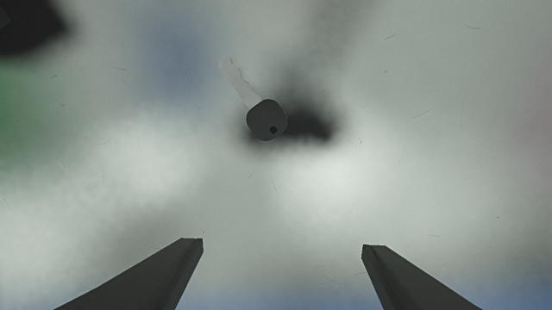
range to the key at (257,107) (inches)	5.0
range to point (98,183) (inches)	5.9
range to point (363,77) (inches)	4.8
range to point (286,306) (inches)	6.7
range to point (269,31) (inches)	4.7
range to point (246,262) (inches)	6.3
